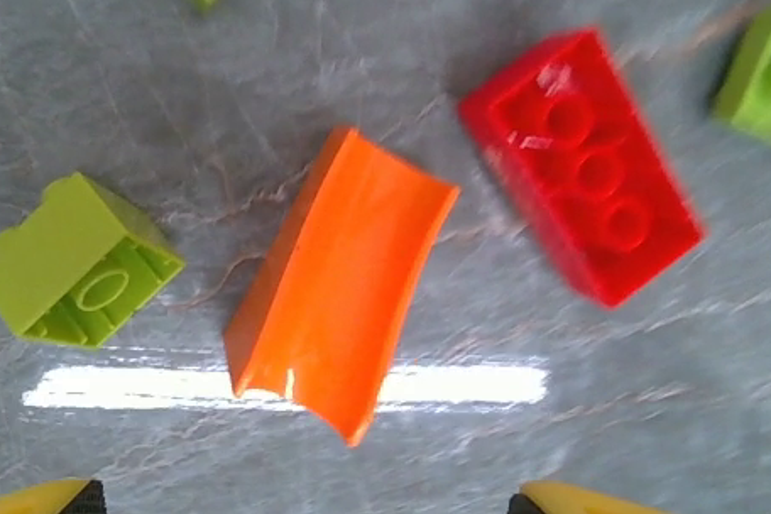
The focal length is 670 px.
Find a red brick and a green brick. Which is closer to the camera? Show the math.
Red brick: pixel (580, 166), depth ~ 16.3 cm
Green brick: pixel (76, 264), depth ~ 13.3 cm
Depths: 13.3 < 16.3
Answer: green brick
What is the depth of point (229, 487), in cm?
18.9
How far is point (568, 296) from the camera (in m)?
0.193
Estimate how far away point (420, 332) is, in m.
0.188
